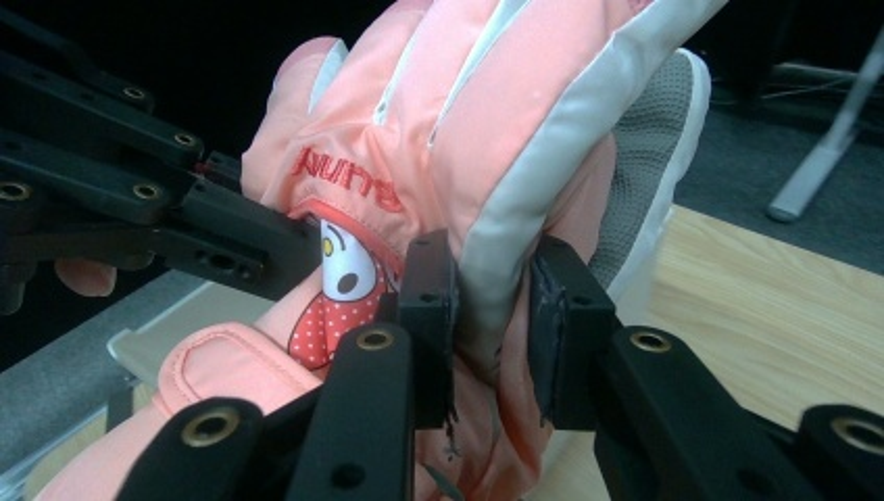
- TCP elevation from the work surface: 26 centimetres
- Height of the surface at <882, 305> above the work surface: 0 centimetres
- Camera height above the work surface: 34 centimetres
